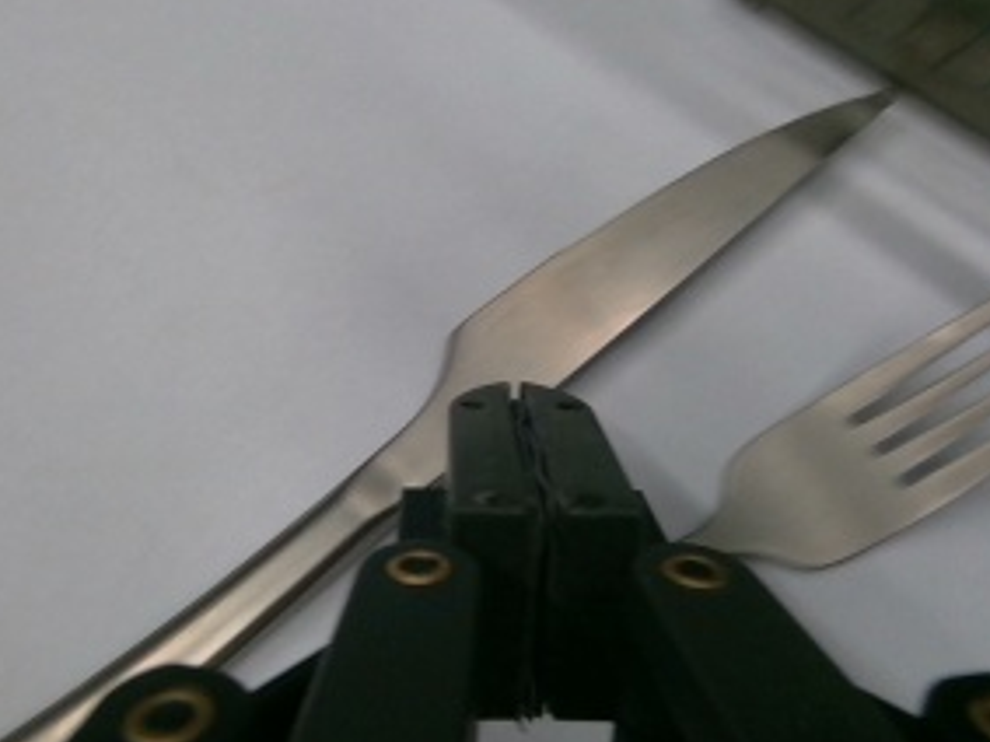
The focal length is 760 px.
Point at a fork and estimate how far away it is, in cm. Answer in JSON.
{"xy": [876, 453], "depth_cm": 12.2}
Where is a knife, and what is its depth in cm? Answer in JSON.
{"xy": [568, 309], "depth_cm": 13.5}
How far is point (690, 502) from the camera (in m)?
0.123
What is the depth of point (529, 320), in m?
0.136
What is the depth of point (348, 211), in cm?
15.4
